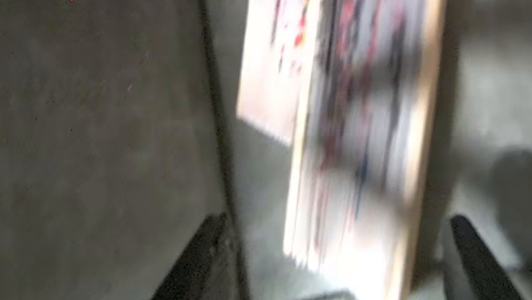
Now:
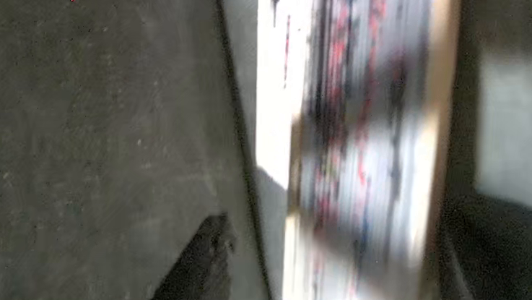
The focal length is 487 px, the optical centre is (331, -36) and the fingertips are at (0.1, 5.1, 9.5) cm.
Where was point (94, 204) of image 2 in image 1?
[90, 135]
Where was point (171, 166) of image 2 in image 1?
[157, 111]
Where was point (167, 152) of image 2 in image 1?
[154, 99]
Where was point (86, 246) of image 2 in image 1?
[83, 169]
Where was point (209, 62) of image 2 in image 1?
[190, 28]
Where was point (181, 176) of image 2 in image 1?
[166, 121]
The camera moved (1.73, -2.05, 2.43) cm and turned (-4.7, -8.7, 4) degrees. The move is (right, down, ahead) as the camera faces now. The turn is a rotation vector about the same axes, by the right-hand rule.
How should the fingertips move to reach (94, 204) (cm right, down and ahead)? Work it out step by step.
Match in image 1: (90, 135)
Lens distortion: small
With the camera's turn undone = (90, 135) rotated by (4.7, 8.7, -4) degrees = (191, 95)
Disparity in y = 95 - 204 = -109 px
Pixels from centre = 95 - (-36) = 131 px
Depth = (focal length * move down - pixels from centre * move ahead) / disparity = (487 * (-2.05) - 131 * 2.43) / (-109) = (-998.35 - 318.33) / (-109) = -1316.68 / (-109) = 12.1 cm
Right of the camera ~ -5.9 cm
Down from the camera ~ 5.6 cm
Offset = (right, down, depth) - fingertips = (-5.9, 5.6, 12.1) - (0.1, 5.1, 9.5) = (-6.0, 0.5, 2.6) cm
Would the fingertips close on that exact spot? no
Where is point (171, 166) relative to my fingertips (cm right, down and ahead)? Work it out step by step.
Match in image 1: (157, 111)
Lens distortion: small
With the camera's turn undone = (157, 111) rotated by (4.7, 8.7, -4) degrees = (248, 72)
Disparity in y = 72 - 166 = -94 px
Pixels from centre = 72 - (-36) = 108 px
Depth = (focal length * move down - pixels from centre * move ahead) / disparity = (487 * (-2.05) - 108 * 2.43) / (-94) = (-998.35 - 262.44) / (-94) = -1260.79 / (-94) = 13.4 cm
Right of the camera ~ -4.4 cm
Down from the camera ~ 5.2 cm
Offset = (right, down, depth) - fingertips = (-4.4, 5.2, 13.4) - (0.1, 5.1, 9.5) = (-4.5, 0.1, 3.9) cm
Would the fingertips close on that exact spot? no
